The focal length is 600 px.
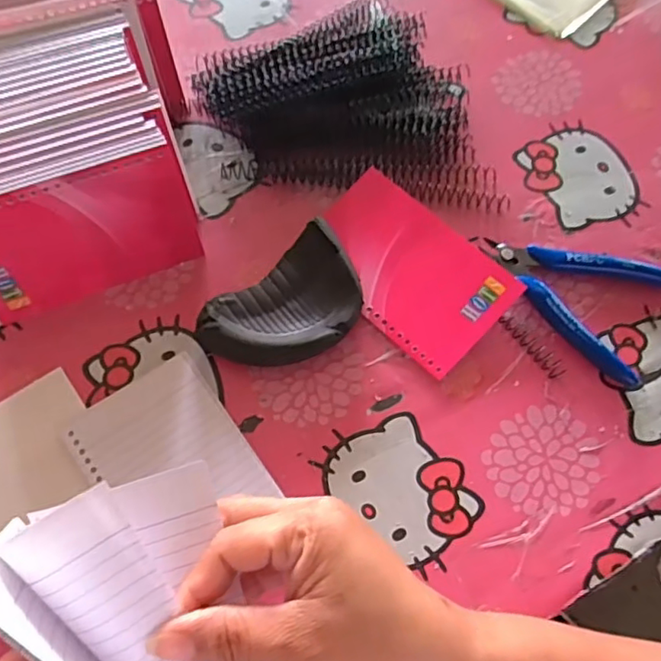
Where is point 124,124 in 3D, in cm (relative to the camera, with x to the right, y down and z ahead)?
(-11.5, -11.4, 33.9)

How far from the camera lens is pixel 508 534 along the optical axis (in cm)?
32.4

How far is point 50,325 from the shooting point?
369 millimetres

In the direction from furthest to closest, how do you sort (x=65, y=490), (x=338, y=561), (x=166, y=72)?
(x=166, y=72), (x=65, y=490), (x=338, y=561)

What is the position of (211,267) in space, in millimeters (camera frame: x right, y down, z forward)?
(-77, -40, 389)

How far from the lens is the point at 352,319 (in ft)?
1.157

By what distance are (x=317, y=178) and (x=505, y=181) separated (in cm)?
12.9

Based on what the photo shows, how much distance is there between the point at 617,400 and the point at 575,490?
63 millimetres

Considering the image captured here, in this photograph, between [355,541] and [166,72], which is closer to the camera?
[355,541]

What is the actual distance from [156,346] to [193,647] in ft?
0.642

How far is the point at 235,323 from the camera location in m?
0.355

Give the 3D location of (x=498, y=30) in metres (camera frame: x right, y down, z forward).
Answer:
(0.133, -0.237, 0.487)

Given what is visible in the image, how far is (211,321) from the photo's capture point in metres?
0.351

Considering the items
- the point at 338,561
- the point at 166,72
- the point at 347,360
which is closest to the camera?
the point at 338,561

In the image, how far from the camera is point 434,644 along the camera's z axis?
8.26 inches

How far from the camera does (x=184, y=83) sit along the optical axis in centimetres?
43.9

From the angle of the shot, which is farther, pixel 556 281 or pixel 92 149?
pixel 556 281

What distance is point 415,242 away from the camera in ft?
1.251

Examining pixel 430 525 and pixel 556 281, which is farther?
pixel 556 281

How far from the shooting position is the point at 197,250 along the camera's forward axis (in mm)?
384

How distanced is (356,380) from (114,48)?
0.799ft

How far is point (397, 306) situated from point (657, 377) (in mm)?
165

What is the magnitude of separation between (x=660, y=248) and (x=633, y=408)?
116 millimetres
